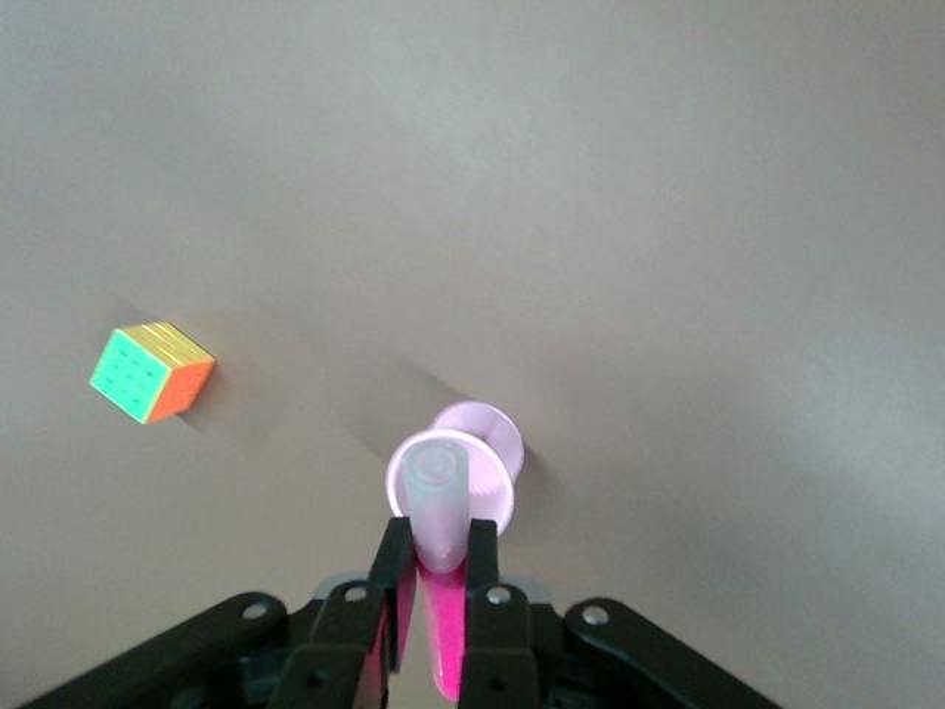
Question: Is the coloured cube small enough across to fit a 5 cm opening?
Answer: no

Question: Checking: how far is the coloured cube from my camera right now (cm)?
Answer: 47.2 cm

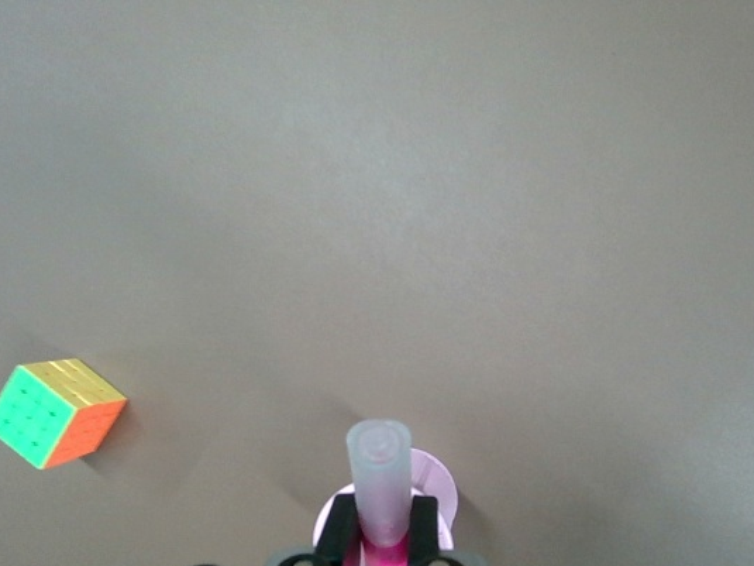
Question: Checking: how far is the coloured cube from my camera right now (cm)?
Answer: 41.2 cm

